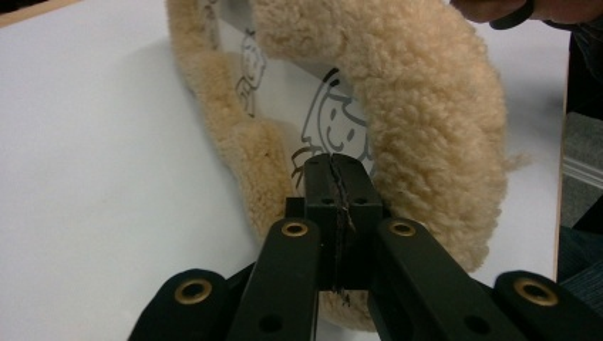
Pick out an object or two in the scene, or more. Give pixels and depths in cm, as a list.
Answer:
- fleece (427, 107): 8.1 cm

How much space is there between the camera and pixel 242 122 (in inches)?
7.67

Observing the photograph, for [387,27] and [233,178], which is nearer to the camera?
[387,27]

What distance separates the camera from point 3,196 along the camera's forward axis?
0.597 ft

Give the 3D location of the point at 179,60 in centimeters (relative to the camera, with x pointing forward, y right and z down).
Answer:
(24.7, -9.8, -8.9)

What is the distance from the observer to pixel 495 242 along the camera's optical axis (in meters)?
0.17

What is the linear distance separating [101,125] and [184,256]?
13.3 cm

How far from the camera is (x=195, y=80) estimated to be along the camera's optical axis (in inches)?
8.90

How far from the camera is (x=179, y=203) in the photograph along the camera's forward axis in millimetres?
183

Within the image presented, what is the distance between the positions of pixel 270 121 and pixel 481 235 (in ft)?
0.40

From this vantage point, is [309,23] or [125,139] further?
[125,139]

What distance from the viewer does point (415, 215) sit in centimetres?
8.6

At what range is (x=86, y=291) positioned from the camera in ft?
0.49

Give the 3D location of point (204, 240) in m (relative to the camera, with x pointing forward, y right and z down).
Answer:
(0.168, -0.053, 0.038)

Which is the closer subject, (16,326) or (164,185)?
(16,326)

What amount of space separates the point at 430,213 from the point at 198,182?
14.9 centimetres

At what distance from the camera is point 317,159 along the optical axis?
4.43 inches

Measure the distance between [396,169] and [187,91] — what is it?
21.9cm
